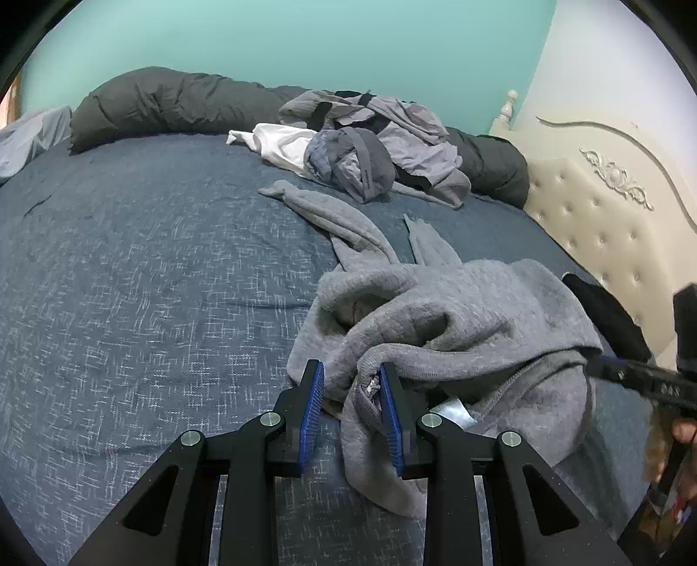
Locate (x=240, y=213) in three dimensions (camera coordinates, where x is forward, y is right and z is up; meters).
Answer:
(0.356, -0.160, 0.120)

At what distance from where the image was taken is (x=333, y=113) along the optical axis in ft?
2.049

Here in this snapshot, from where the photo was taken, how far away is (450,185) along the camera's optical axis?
2.208 ft

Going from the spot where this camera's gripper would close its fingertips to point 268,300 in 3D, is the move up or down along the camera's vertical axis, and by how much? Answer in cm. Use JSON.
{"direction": "up", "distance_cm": 3.0}

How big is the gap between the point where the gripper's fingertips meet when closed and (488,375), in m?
0.084

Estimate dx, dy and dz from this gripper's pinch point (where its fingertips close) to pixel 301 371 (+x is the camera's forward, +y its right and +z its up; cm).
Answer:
(7.7, -3.9, -2.6)

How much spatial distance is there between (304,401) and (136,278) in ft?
0.806

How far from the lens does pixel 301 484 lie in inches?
6.01

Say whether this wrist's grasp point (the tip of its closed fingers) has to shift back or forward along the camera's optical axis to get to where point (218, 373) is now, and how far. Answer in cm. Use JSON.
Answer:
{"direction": "forward", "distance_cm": 5.7}

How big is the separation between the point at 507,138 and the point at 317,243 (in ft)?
4.193

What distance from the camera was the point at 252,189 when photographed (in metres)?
0.423

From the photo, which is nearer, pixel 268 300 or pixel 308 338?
pixel 308 338

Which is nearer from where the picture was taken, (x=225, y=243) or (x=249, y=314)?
(x=249, y=314)

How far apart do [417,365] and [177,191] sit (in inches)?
17.29

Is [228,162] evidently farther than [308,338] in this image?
Yes

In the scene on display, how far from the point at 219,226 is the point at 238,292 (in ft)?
0.416

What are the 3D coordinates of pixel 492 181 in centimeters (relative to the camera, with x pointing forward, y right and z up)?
(86.1, 54.8, 43.8)

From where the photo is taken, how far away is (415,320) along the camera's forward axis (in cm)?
14.1

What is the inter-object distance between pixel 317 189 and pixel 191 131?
1.595ft

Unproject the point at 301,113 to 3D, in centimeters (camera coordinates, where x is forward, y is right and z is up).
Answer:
(60.6, -13.4, 50.0)

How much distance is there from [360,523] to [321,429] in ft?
0.269

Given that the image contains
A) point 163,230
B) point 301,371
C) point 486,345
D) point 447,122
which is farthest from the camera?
point 447,122

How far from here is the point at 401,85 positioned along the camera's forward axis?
0.900 metres

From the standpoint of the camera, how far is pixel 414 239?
442 mm

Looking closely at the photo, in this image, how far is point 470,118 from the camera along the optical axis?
3.396ft

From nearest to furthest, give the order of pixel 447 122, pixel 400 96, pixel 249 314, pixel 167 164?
pixel 249 314 < pixel 167 164 < pixel 400 96 < pixel 447 122

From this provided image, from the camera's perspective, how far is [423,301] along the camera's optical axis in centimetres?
14.4
